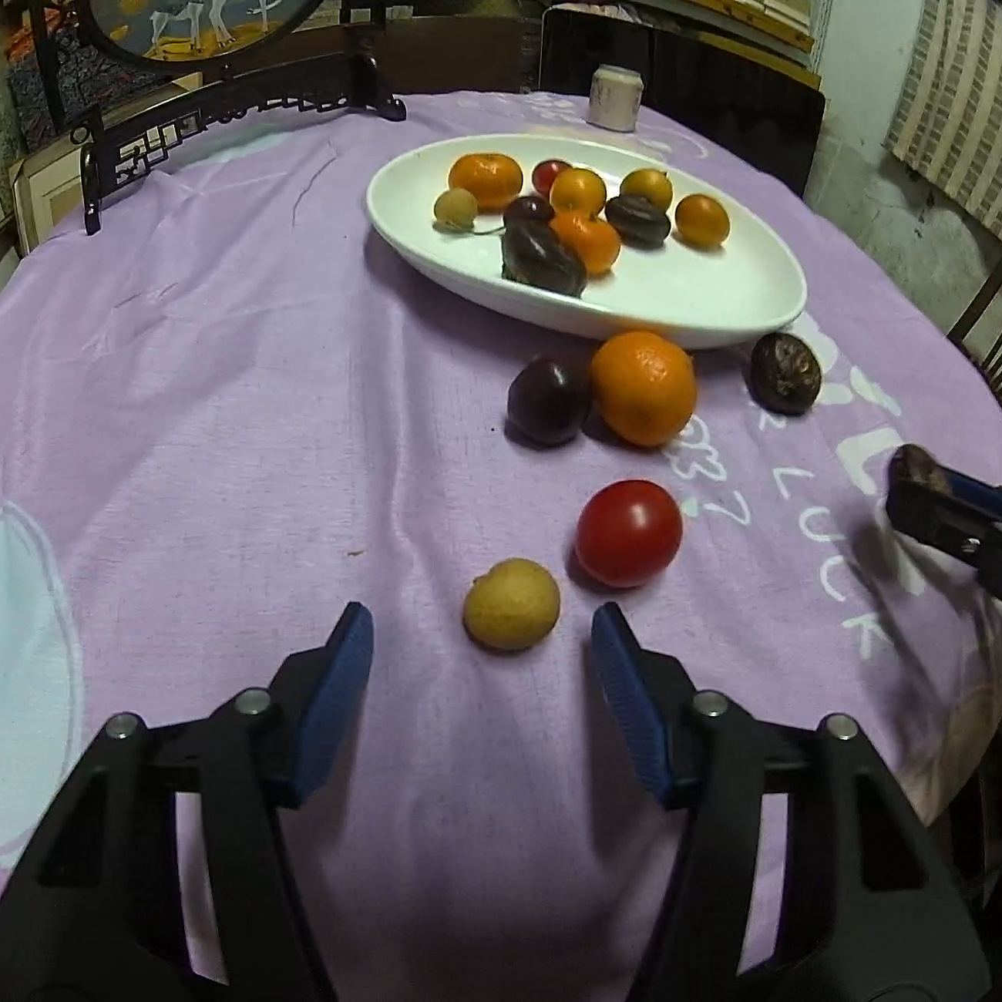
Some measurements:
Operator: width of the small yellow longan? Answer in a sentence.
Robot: The real width of the small yellow longan is roughly 2.7 cm.
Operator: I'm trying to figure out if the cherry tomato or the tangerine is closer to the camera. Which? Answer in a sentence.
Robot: Of the cherry tomato and the tangerine, the shallower in depth is the cherry tomato.
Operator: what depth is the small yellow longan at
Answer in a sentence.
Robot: The image puts the small yellow longan at a depth of 11.6 cm.
